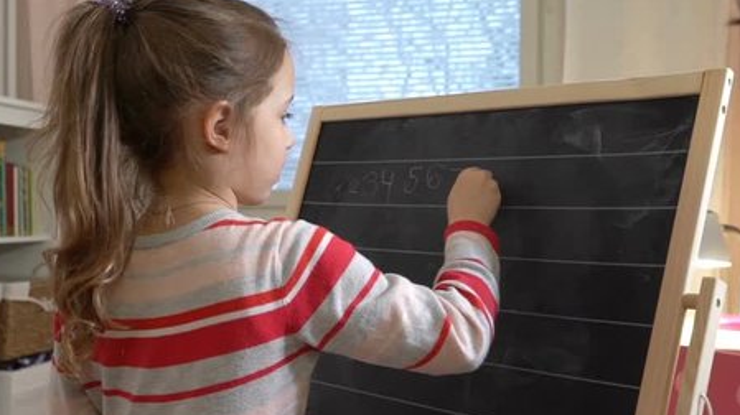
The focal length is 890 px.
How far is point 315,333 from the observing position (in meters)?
1.05

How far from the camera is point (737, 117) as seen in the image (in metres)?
2.61

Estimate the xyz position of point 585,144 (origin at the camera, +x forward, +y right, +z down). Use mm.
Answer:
(1232, 295, -87)

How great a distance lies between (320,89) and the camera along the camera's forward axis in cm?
323

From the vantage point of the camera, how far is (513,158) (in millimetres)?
1300

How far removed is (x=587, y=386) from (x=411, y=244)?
0.37m

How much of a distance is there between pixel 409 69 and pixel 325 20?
1.20 ft

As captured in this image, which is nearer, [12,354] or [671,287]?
[671,287]

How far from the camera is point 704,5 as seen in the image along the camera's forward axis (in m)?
2.65

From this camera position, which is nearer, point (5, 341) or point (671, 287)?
point (671, 287)

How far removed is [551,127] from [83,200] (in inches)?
25.4

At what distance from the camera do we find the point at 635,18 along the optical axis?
2724 millimetres

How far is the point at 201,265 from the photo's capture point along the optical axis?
3.37 ft

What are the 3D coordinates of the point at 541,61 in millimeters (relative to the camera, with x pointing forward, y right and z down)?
(2951, 561, -477)

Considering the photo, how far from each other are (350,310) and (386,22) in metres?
2.26

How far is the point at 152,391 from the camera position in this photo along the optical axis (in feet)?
3.41

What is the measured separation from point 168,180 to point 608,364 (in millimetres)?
600

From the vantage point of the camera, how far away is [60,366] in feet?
3.84

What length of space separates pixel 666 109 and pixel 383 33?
81.8 inches

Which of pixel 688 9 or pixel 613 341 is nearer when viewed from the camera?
pixel 613 341

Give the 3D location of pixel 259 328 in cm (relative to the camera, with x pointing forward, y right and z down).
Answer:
(102, -13, 14)
